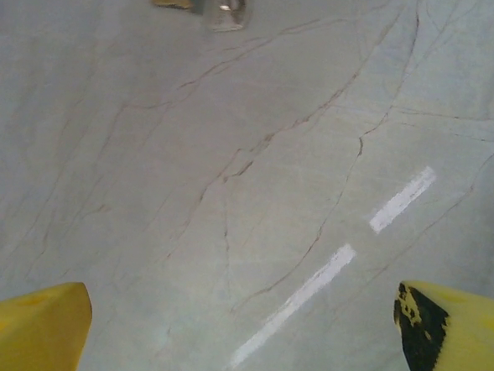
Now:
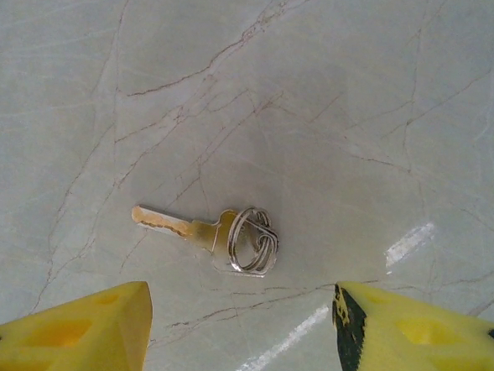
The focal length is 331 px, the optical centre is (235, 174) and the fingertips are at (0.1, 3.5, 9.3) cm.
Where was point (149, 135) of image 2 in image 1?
out of view
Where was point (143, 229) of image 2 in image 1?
[158, 10]
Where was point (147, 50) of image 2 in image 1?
out of view
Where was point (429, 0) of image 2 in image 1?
out of view
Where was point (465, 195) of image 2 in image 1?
out of view
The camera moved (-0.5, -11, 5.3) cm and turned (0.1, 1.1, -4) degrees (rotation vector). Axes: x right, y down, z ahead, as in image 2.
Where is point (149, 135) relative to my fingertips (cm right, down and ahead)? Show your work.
In image 1: out of view, so can't triangulate
Estimated depth ~ 11.3 cm
Right of the camera = (x - centre x) * depth / focal length = (149 - 235) * 11.3 / 331 = -2.9 cm
Down from the camera = (y - centre y) * depth / focal length = (135 - 174) * 11.3 / 331 = -1.3 cm
Offset = (right, down, depth) - fingertips = (-2.9, -1.3, 11.3) - (0.1, 3.5, 9.3) = (-3.0, -4.8, 2.0) cm
Would the fingertips close on that exact spot? no
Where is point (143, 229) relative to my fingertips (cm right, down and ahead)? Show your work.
In image 1: (158, 10)
Lens distortion: small
Corrected for the turn = (158, 10) rotated by (-0.1, -1.1, 4) degrees = (163, 5)
Shift in y = 5 - 229 = -224 px
Pixels from centre = 5 - 174 = -169 px
Depth = (focal length * move down - pixels from centre * move ahead) / shift = (331 * (-11) - (-169) * 5.3) / (-224) = (-3641 - (-895.7)) / (-224) = -2745.3 / (-224) = 12.3 cm
Right of the camera = (x - centre x) * depth / focal length = (143 - 235) * 12.3 / 331 = -3.4 cm
Down from the camera = (y - centre y) * depth / focal length = (229 - 174) * 12.3 / 331 = 2.0 cm
Offset = (right, down, depth) - fingertips = (-3.4, 2.0, 12.3) - (0.1, 3.5, 9.3) = (-3.5, -1.5, 3.0) cm
Would the fingertips close on that exact spot? no
